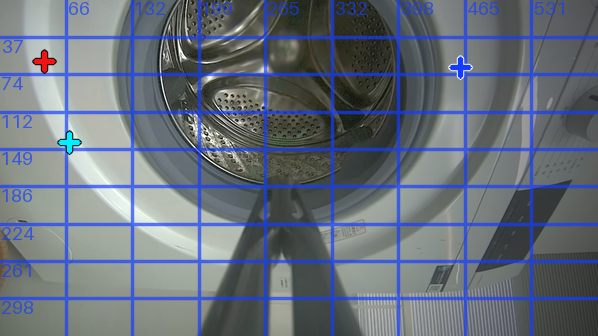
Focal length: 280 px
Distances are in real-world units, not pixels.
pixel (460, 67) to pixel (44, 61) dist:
16.8 inches
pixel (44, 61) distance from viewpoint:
10.6 inches
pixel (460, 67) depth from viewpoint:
11.0 inches
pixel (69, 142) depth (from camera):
12.5 inches
